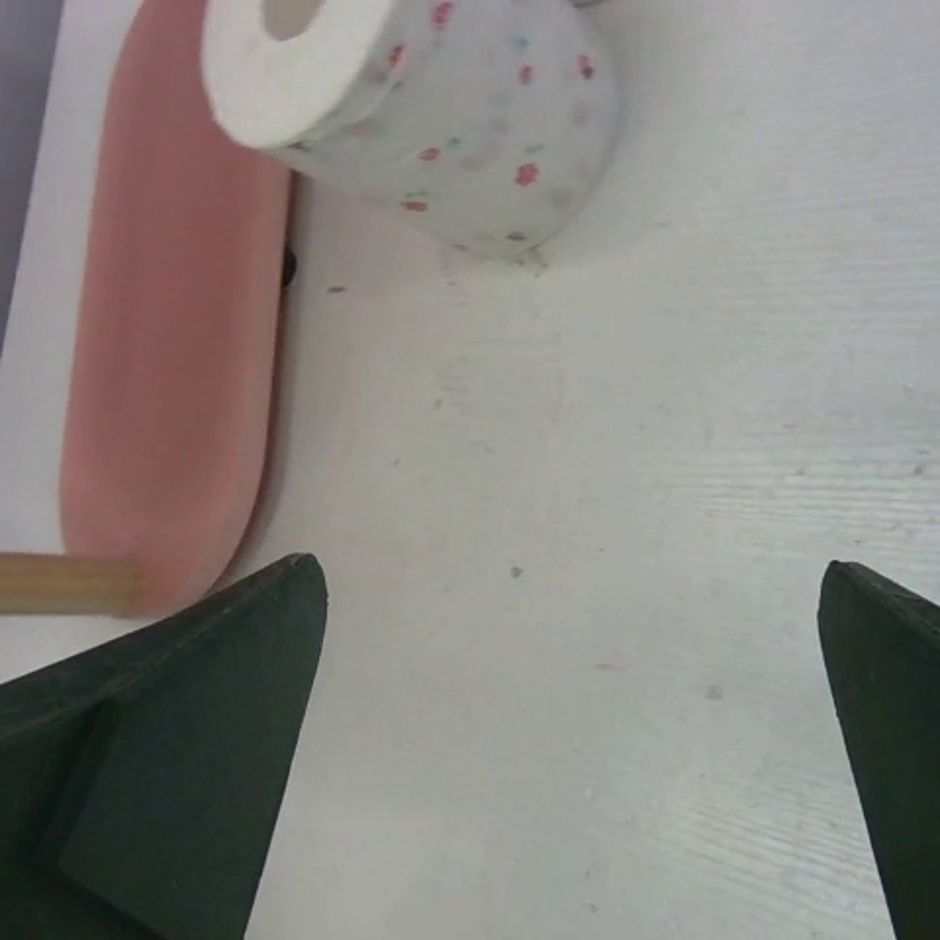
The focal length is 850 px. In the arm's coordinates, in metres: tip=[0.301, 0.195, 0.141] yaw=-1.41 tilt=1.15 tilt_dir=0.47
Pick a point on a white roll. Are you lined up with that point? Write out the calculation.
White roll: at (435, 102)
Where the gripper would land if lowered straight down: (834, 594)
Gap right in the image ≈ -0.091 m
Gap up in the image ≈ 0.156 m
Image right, in the arm's axes = (cos(yaw), sin(yaw)) = (cos(-1.41), sin(-1.41)) = (0.160, -0.987)
Image up, in the arm's axes = (-sin(yaw), cos(yaw)) = (0.987, 0.160)
Move = gap right × image right + gap up × image up = -0.091 × (0.160, -0.987) + 0.156 × (0.987, 0.160) = (0.139, 0.115) m
New position = tip + move = (0.301, 0.195) + (0.139, 0.115) = (0.440, 0.310) m
Length of the move = √(0.139² + 0.115²) = 0.180 m
Lined up (within 0.02 m)? 0.180 ≥ 0.02, so no
